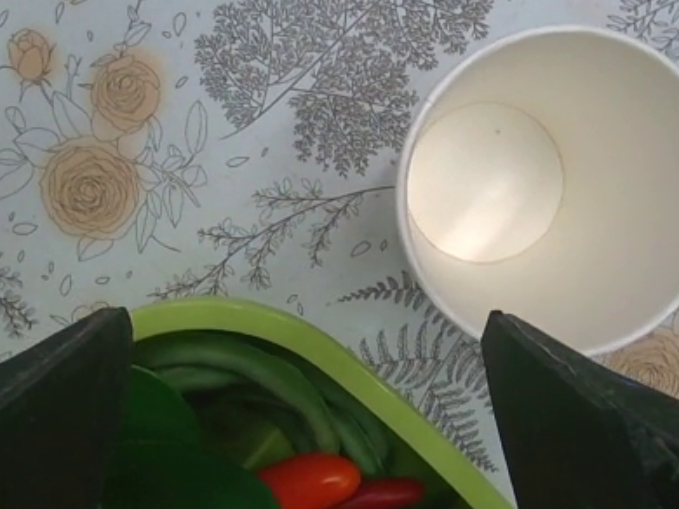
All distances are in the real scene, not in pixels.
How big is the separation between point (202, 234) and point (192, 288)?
22mm

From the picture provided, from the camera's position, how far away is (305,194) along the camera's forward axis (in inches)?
10.60

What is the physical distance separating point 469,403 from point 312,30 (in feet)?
0.529

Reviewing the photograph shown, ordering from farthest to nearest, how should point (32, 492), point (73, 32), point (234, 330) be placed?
point (73, 32)
point (234, 330)
point (32, 492)

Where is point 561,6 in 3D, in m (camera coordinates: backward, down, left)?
(-0.263, -0.095, -0.085)

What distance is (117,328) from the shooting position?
139mm

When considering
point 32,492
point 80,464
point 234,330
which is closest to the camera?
point 32,492

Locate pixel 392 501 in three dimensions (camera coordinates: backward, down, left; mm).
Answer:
(-229, 82, -18)

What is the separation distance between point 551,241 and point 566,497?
0.170 m

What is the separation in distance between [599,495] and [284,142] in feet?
0.649

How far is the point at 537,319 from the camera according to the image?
0.712ft

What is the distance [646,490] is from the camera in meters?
0.080

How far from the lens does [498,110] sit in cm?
26.7

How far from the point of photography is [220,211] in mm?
269

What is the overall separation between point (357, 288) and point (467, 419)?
71 millimetres

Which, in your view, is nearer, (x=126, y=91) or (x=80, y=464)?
(x=80, y=464)

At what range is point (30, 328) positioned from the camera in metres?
0.273

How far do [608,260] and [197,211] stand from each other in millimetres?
151

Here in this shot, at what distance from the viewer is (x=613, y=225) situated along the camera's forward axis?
23.1cm

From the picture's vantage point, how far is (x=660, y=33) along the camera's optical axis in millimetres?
265

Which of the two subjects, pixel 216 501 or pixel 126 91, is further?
pixel 126 91

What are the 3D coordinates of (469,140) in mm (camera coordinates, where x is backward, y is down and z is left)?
(-268, -45, -50)
